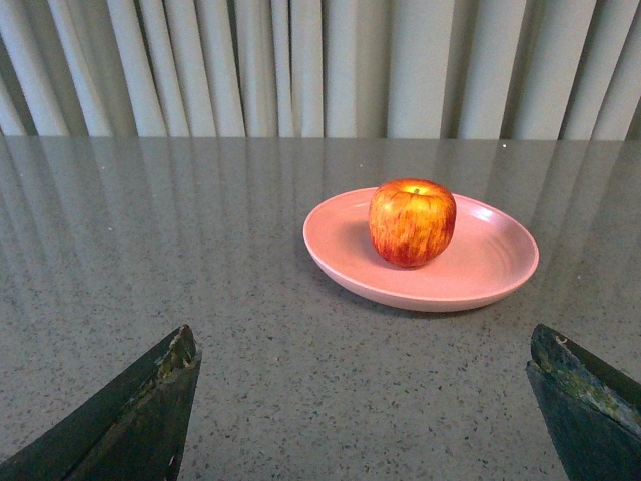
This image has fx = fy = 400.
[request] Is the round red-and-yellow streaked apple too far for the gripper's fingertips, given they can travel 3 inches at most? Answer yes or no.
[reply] Yes.
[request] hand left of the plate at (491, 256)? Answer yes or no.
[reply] Yes.
